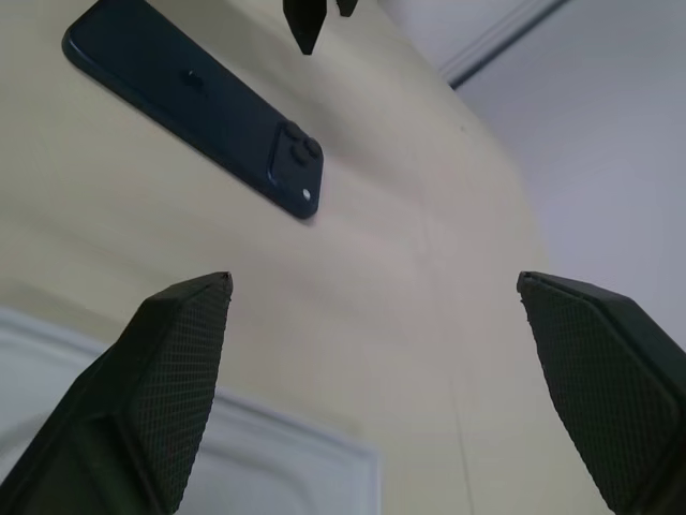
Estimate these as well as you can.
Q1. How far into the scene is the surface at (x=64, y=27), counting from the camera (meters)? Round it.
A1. Somewhere near 0.22 m.

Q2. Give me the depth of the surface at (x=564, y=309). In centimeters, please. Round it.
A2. Maybe 8 cm.

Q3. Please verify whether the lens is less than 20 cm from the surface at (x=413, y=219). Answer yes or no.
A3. No.

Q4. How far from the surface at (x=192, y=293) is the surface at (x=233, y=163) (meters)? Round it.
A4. approx 0.18 m

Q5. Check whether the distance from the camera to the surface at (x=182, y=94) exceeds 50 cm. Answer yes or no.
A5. No.

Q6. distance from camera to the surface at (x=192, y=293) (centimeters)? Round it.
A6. 8 cm, roughly.

